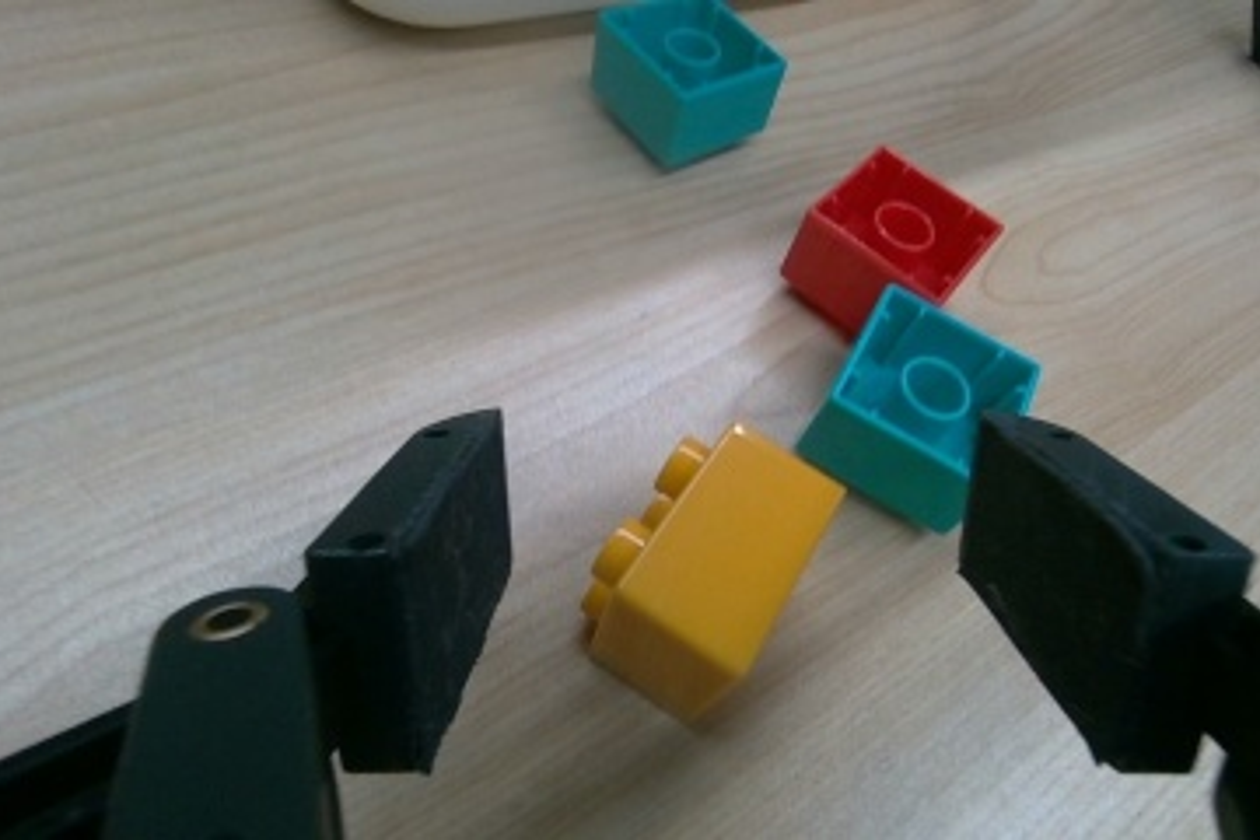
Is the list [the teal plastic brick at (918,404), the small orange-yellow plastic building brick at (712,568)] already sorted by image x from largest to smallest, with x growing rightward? Yes
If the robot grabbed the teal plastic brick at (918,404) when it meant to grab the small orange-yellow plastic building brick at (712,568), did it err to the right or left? Right
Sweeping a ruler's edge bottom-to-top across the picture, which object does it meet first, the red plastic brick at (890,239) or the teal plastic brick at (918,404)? The teal plastic brick
